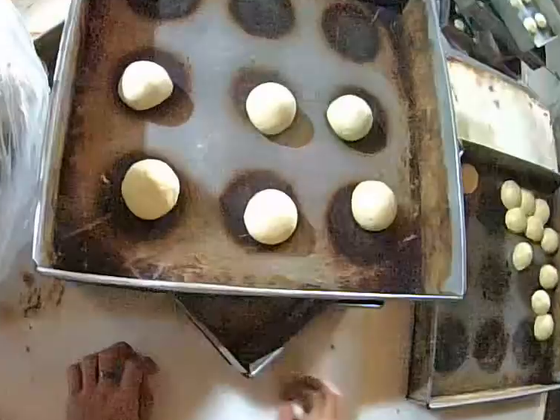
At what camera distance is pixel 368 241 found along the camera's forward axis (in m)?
0.497

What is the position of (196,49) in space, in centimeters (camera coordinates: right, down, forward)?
(-8.4, -17.3, 46.2)

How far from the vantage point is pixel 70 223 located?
382mm

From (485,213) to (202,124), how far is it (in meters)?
0.565

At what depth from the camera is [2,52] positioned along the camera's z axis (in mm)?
269

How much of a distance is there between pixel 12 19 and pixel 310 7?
1.224ft

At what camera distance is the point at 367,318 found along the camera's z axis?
2.147ft

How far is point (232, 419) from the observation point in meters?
0.559

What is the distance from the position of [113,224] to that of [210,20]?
251 mm

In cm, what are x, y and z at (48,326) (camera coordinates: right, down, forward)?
(-27.5, 14.0, 48.5)

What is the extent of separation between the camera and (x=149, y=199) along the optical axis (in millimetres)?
385

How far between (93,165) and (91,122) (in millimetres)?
44

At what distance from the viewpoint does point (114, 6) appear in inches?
17.41

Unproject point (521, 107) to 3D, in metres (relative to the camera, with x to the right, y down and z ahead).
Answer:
(0.540, -0.226, 0.888)

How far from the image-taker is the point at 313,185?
48.1 centimetres

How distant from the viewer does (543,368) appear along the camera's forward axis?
0.777 m
